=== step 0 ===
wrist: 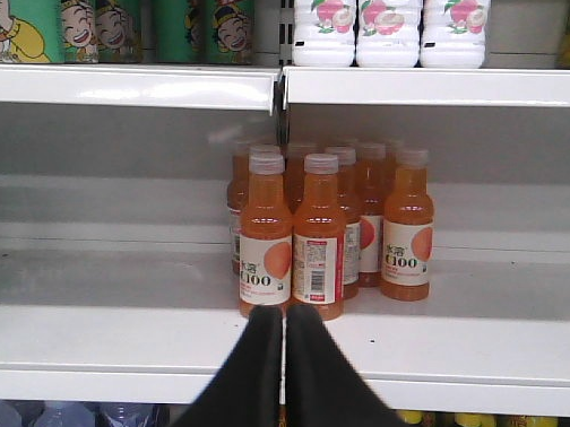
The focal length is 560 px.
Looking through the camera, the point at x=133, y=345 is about 0.609 m away.
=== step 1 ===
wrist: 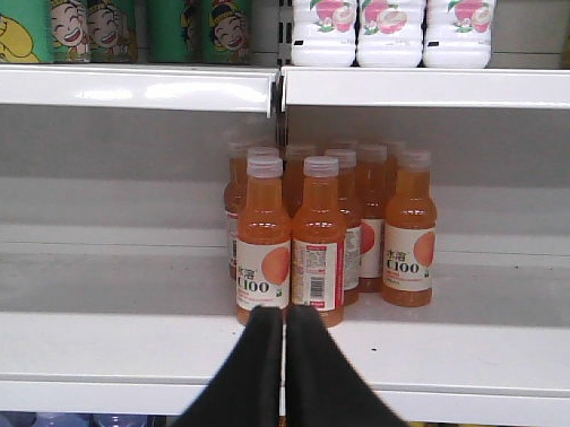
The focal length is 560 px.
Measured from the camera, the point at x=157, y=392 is 0.543 m away.
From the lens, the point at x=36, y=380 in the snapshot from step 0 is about 0.561 m away.
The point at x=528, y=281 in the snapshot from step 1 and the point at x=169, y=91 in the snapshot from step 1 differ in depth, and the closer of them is the point at x=169, y=91 in the snapshot from step 1.
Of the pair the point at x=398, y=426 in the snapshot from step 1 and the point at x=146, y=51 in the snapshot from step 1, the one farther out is the point at x=146, y=51 in the snapshot from step 1.
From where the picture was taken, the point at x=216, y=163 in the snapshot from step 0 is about 0.859 m away.
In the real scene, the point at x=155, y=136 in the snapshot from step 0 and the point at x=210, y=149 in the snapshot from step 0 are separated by 0.086 m, point to point.
